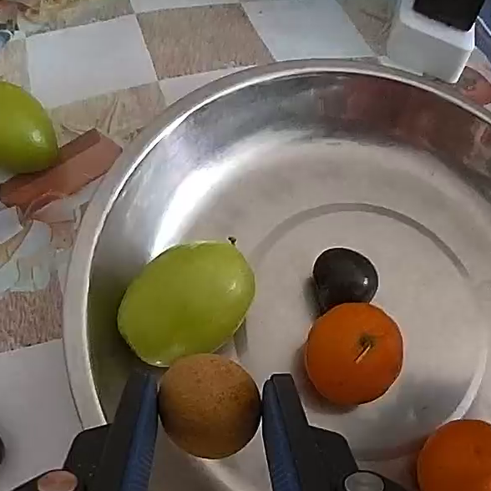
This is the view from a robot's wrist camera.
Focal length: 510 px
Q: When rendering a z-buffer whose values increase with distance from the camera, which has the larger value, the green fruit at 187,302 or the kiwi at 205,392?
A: the green fruit
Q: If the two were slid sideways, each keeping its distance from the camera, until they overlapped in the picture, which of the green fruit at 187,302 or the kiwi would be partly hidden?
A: the green fruit
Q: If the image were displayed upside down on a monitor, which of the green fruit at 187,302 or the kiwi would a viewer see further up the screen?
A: the kiwi
